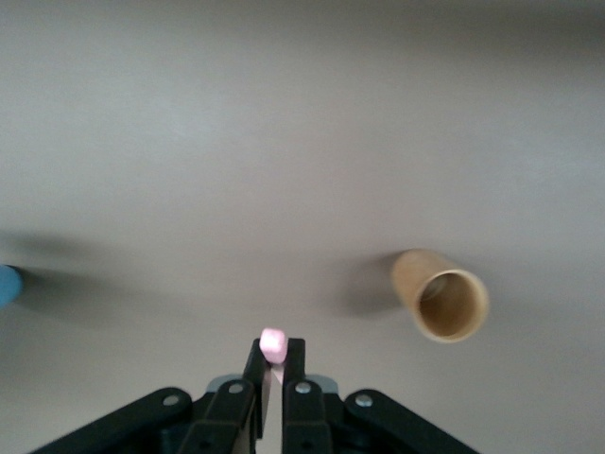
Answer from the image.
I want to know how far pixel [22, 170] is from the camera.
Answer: ~52.1 cm.
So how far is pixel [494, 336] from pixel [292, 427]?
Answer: ~53.4 cm.
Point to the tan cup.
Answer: [441, 294]
